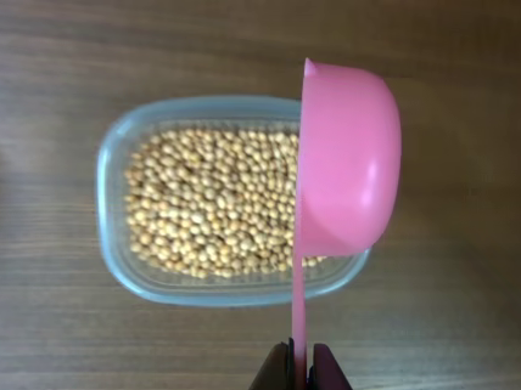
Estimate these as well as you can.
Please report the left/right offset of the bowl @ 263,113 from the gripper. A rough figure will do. Left 1 inch
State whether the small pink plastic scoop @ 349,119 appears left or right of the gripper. Right
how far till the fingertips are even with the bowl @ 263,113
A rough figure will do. 6 inches
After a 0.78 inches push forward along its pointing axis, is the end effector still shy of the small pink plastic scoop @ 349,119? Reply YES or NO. YES
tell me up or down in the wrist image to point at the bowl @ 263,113 Up
